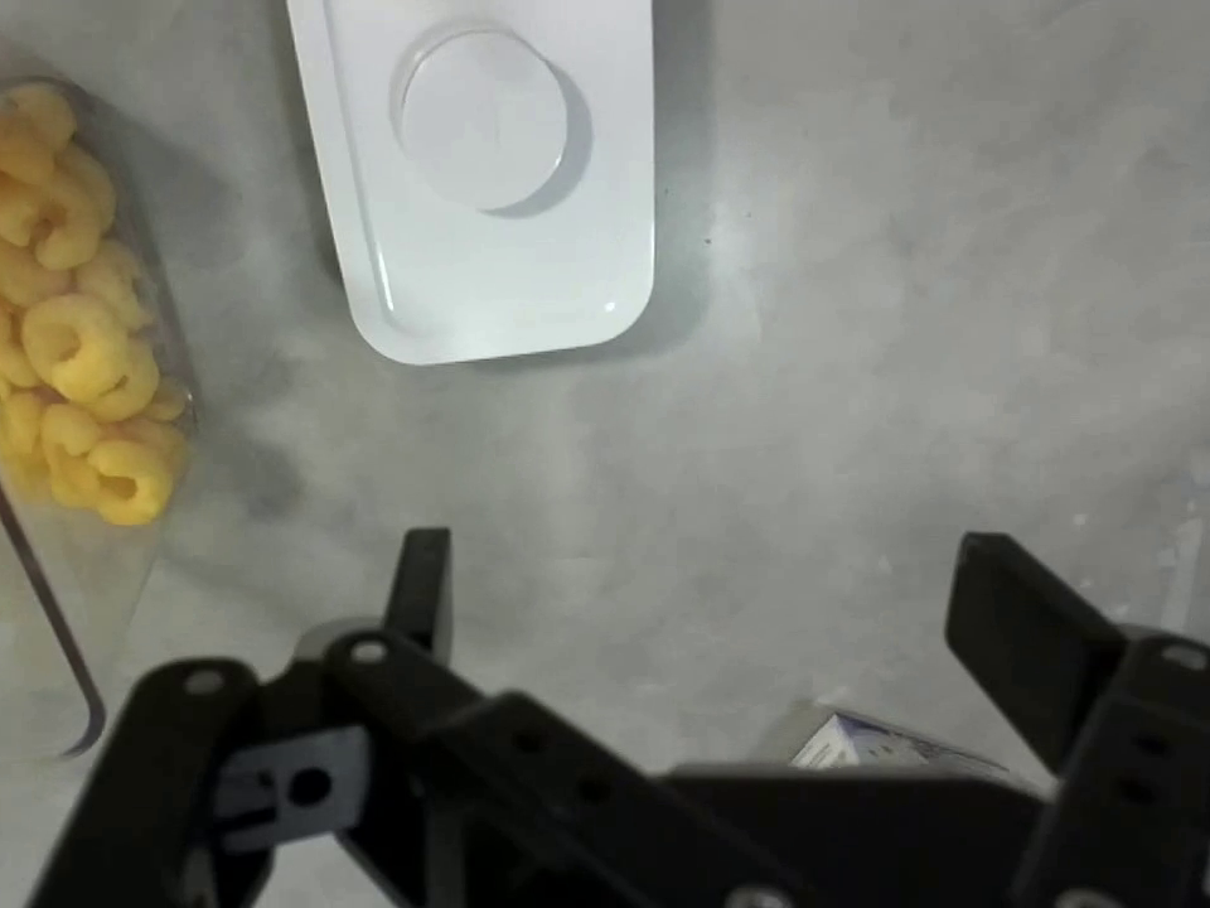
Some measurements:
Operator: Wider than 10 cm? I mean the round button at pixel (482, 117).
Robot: No
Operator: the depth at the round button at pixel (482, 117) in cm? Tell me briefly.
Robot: 31.5 cm, roughly.
